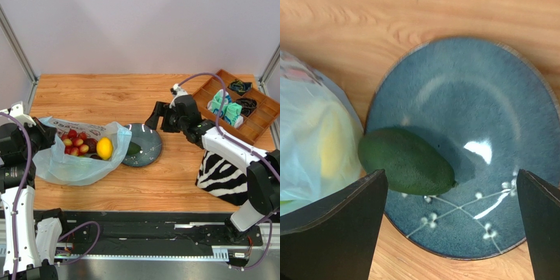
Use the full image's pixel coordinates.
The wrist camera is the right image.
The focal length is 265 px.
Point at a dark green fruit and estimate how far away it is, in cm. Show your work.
Location: (406, 161)
Endpoints: (371, 131), (436, 195)
Size in pixels = sqrt((436 - 371)^2 + (195 - 131)^2) = 91 px
Physical size: about 8.6 cm
Depth = focal length * physical size / size in pixels = 265 * 8.6 / 91 = 25.0 cm
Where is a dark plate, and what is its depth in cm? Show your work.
Location: (488, 92)
Endpoints: (446, 39), (494, 256)
Size in pixels = sqrt((494 - 446)^2 + (256 - 39)^2) = 222 px
Physical size: about 20.5 cm
Depth = focal length * physical size / size in pixels = 265 * 20.5 / 222 = 24.5 cm
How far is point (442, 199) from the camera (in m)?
0.277
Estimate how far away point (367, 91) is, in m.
0.330
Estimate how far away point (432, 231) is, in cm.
27.3
